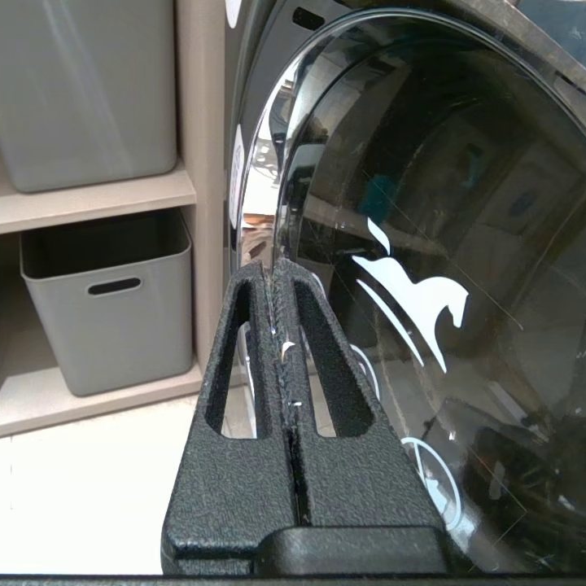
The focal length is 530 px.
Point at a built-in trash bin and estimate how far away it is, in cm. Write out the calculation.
Position in the image: (139, 275)
Opposite edges: (39, 315), (189, 292)
Span in pixels = √((189 - 39)² + (315 - 292)²) = 152 px
Actual span ≈ 23.4 cm
Distance = focal length · actual span / span in pixels = 530 · 23.4 / 152 = 81.6 cm
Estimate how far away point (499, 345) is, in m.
0.239
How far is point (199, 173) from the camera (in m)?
0.692
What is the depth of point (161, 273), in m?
0.819
